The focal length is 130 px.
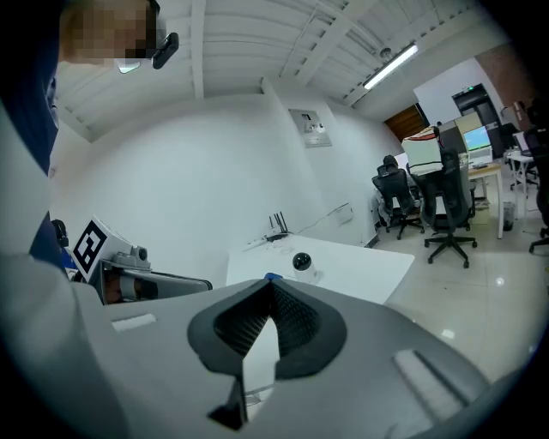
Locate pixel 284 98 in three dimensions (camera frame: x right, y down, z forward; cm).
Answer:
(15.2, -152.6, 133.0)

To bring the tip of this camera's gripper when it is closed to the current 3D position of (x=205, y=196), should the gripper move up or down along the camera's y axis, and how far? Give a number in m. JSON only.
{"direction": "up", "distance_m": 0.240}

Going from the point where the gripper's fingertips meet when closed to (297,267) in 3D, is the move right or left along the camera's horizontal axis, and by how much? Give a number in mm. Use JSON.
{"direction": "right", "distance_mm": 86}

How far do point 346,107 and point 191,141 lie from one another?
3158 mm

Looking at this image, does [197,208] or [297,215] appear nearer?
[197,208]

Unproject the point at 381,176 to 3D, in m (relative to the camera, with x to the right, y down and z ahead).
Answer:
(1.483, -0.542, 1.420)

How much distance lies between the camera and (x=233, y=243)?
4.067 feet

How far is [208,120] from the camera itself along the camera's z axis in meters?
1.217

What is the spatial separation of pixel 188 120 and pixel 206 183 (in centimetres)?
84.3

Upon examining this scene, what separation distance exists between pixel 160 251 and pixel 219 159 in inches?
43.62

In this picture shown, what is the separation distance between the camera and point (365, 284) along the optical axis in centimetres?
28.9

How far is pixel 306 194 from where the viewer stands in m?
1.489

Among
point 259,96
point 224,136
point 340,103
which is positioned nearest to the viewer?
point 224,136

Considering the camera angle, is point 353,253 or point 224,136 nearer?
point 353,253

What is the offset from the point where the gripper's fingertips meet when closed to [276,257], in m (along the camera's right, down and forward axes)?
(0.031, 0.196, 0.640)

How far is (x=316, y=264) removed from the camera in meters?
0.510

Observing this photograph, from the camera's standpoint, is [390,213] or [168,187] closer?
[168,187]

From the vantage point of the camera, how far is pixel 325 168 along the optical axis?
142.4 centimetres

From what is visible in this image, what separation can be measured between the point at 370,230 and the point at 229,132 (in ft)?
7.413

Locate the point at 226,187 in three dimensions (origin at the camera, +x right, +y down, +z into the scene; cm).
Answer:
(-47.1, -28.9, 125.0)

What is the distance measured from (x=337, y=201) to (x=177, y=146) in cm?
190.7

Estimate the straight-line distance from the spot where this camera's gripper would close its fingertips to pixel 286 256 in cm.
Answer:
63.8

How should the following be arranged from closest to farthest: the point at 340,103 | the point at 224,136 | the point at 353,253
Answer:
the point at 353,253 → the point at 224,136 → the point at 340,103

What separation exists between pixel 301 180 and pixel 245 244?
0.984 metres

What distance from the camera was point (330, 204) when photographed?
4.611 feet

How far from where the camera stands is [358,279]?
321mm

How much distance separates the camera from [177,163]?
1.101m
